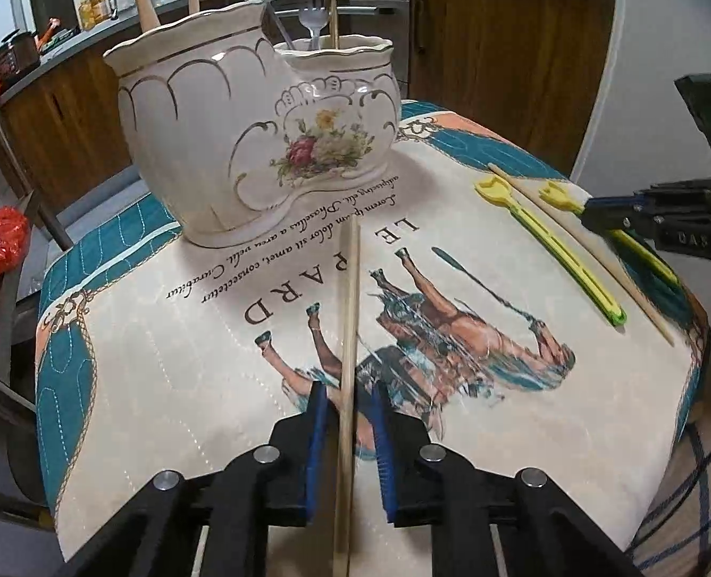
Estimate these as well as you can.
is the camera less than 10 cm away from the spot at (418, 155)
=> nope
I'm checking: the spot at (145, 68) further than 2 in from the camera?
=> yep
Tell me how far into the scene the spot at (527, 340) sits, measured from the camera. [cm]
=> Around 14.0 cm.
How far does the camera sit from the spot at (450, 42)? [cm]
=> It's about 47.9 cm away.
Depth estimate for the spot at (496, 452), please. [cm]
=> It's roughly 10.8 cm from the lens.
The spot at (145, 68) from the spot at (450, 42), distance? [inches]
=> My estimate is 23.9 in.
